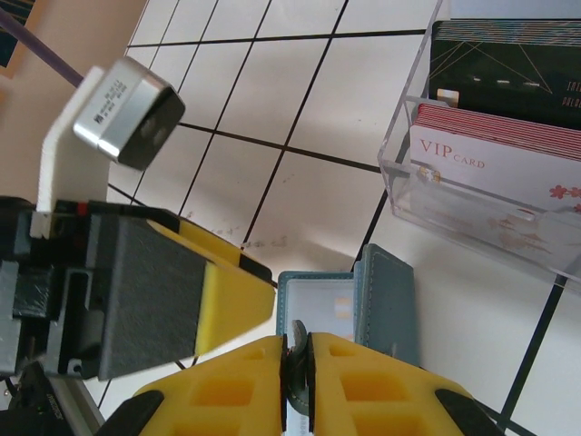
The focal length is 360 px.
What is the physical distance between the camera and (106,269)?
0.444 feet

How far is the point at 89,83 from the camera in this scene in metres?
0.150

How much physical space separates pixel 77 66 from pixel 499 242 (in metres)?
0.659

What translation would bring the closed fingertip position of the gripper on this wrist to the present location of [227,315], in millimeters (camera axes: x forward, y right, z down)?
(48, -27, 2)

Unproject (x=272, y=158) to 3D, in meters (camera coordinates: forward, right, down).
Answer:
(0.297, -0.014, -0.052)

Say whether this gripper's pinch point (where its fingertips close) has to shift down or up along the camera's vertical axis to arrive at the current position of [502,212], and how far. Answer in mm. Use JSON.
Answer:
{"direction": "up", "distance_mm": 39}

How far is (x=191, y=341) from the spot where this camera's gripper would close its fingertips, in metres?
0.056

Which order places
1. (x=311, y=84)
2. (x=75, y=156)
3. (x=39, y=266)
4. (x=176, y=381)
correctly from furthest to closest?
(x=311, y=84) > (x=75, y=156) > (x=39, y=266) > (x=176, y=381)

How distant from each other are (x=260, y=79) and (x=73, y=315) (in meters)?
0.266

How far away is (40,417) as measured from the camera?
1.248ft

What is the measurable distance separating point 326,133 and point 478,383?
0.612 feet

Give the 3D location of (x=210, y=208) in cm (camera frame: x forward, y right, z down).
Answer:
(33.0, -7.4, -1.2)

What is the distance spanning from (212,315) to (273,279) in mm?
129

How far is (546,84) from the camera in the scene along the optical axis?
139mm

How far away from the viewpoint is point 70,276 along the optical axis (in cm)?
13.5

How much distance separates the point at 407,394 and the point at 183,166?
0.348 meters

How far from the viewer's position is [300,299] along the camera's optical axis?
0.209 m

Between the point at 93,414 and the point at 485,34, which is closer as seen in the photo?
the point at 485,34

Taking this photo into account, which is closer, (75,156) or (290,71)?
(75,156)

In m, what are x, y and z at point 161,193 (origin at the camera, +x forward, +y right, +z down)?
(0.387, -0.139, -0.030)

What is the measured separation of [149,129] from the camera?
163 mm

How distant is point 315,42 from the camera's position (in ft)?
0.993

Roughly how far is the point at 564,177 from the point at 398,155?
0.072 metres

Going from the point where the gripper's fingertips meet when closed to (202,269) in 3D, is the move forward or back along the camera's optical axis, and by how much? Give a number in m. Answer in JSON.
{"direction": "forward", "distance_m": 0.042}

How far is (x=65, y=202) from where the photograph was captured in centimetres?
14.9

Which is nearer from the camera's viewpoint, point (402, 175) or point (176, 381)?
point (176, 381)

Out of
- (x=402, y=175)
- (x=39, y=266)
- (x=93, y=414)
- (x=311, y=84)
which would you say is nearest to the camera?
(x=39, y=266)
